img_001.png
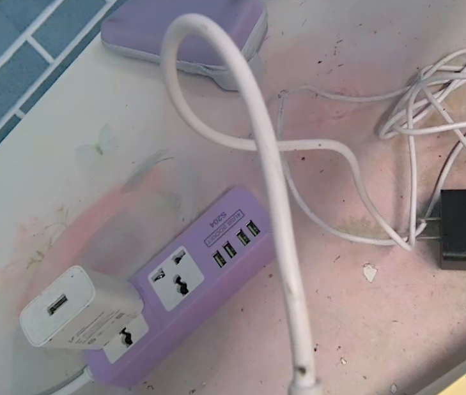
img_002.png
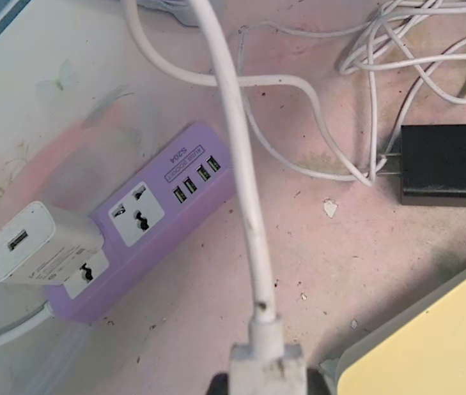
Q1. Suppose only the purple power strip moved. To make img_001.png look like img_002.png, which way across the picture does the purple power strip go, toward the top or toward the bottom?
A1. toward the top

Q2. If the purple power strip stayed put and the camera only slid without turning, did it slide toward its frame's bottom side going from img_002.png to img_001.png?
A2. no

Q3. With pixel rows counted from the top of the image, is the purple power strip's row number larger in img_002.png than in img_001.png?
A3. no

